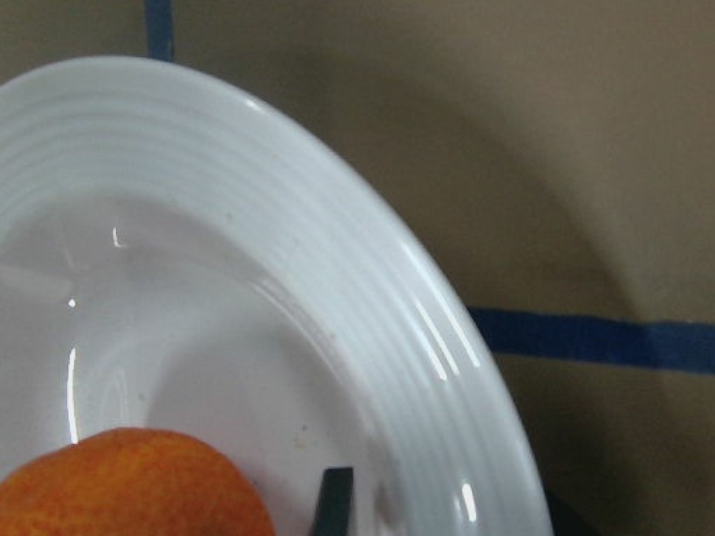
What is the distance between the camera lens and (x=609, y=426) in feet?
0.448

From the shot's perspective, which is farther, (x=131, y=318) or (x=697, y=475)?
(x=131, y=318)

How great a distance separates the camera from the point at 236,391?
0.181 m

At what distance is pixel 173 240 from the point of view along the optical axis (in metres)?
0.165

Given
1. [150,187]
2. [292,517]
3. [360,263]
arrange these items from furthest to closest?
[292,517] > [150,187] > [360,263]

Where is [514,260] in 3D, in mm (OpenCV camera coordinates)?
(35, -2, 142)

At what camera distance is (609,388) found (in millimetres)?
136

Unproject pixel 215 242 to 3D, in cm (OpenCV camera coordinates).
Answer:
(-3.3, -0.6, 15.4)

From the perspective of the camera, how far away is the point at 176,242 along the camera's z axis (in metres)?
0.165

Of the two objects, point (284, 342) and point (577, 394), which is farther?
point (284, 342)

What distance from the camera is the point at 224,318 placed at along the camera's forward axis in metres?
0.175

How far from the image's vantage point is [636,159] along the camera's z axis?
12.7 cm

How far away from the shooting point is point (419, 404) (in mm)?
125

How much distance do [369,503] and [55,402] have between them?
0.374 feet

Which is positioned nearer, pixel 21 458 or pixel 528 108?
pixel 528 108

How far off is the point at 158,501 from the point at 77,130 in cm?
9.0

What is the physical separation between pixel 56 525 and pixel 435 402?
0.269 feet

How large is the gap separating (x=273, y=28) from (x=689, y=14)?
3.78 inches

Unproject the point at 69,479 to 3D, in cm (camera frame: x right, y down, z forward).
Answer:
(-6.3, 4.6, 14.5)

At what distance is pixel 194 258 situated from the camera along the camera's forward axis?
6.54 inches

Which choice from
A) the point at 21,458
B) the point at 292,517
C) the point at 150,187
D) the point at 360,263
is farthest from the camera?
the point at 21,458

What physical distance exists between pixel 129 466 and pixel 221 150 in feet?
0.244

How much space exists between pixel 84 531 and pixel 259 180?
0.080 m
